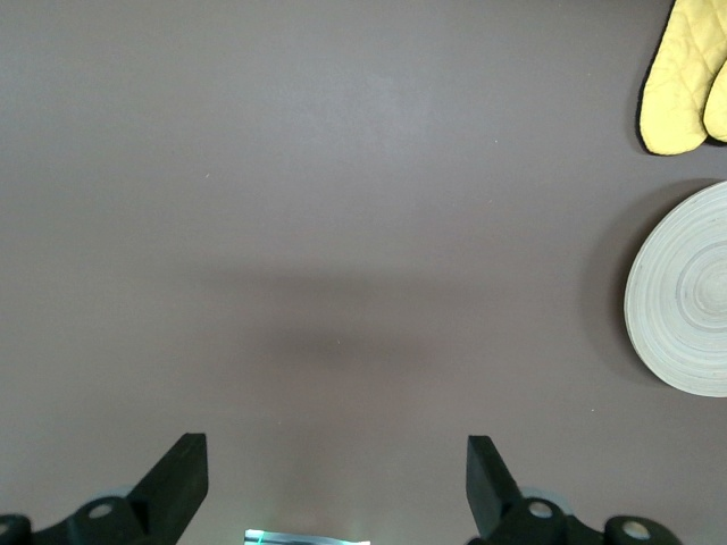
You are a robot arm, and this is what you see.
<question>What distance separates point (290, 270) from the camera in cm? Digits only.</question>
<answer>59.2</answer>
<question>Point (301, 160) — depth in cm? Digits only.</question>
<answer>56.2</answer>
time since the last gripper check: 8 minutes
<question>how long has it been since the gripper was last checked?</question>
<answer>it's been 8 minutes since the last gripper check.</answer>
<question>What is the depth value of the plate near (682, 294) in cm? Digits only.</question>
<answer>58.8</answer>
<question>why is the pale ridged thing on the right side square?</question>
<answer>it isn't square, it's round.</answer>
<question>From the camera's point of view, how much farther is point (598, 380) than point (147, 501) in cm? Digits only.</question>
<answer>52.2</answer>
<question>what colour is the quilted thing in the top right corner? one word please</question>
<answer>yellow</answer>
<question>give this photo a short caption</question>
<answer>gripper over a mostly bare surface</answer>
